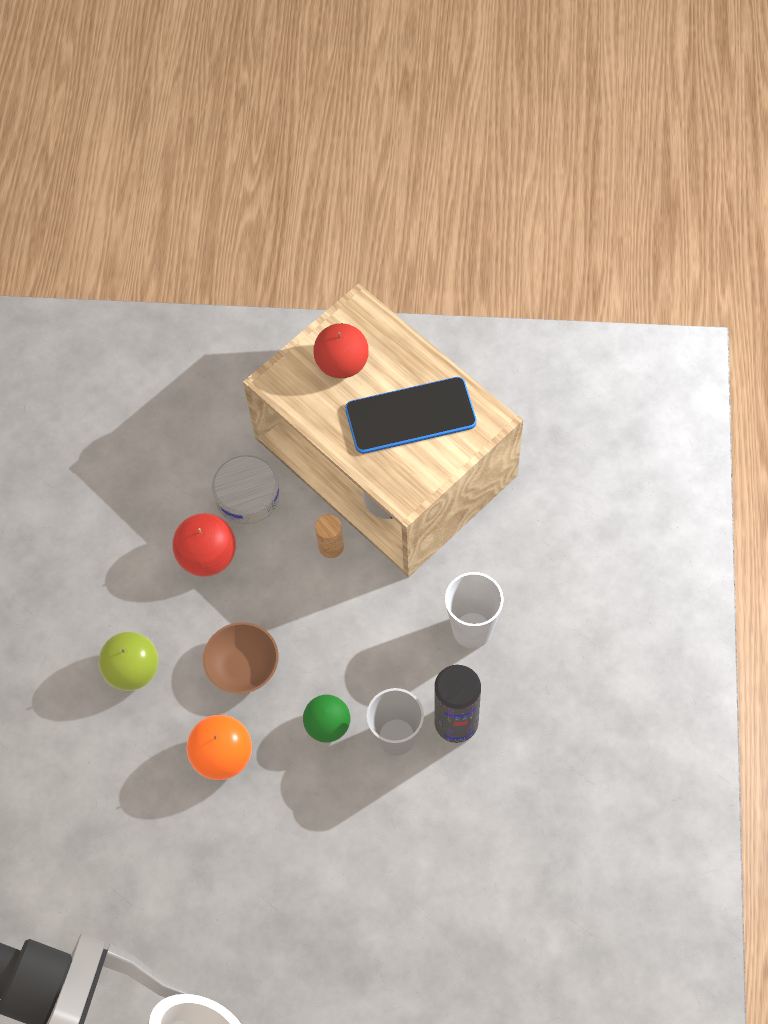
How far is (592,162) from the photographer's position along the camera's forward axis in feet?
10.666

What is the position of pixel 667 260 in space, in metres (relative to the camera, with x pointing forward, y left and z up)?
(3.144, -0.555, 0.492)

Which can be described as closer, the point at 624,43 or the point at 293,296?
the point at 293,296

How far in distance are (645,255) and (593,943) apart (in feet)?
5.520

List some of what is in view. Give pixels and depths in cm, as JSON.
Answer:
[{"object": "cup", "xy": [395, 720], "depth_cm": 193.6}, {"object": "bowl", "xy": [240, 658], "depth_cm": 197.6}]

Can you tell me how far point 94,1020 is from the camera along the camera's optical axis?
1799 millimetres

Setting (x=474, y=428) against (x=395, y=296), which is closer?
(x=474, y=428)

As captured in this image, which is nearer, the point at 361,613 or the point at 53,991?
the point at 53,991

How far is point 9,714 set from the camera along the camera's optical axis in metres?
1.957

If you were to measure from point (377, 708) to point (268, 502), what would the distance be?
31.6 centimetres

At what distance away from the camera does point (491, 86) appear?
3343 millimetres

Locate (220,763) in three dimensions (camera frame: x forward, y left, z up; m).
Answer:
(1.860, 0.189, -0.291)

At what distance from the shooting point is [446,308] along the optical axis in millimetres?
3111

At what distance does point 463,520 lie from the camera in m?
2.032

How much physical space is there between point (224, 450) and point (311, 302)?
1073 mm

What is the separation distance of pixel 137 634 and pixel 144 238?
1451 mm

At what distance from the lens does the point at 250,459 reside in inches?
81.09

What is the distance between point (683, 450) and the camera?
2086mm
